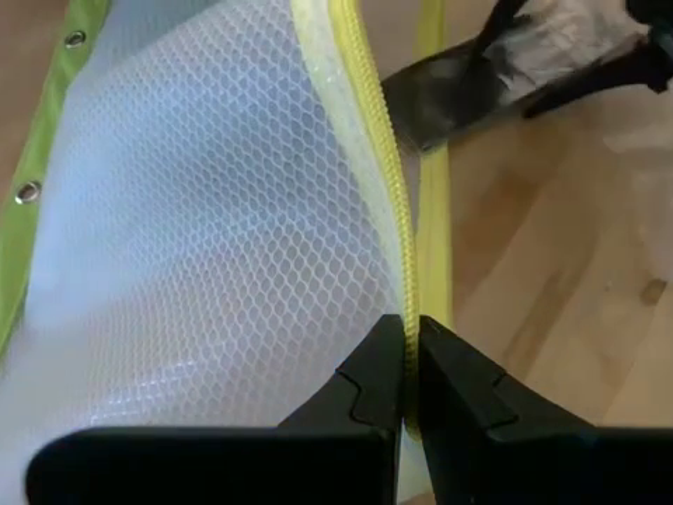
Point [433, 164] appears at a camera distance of 0.279m.
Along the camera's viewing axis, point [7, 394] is 0.222m out.
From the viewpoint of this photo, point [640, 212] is 0.272m away.
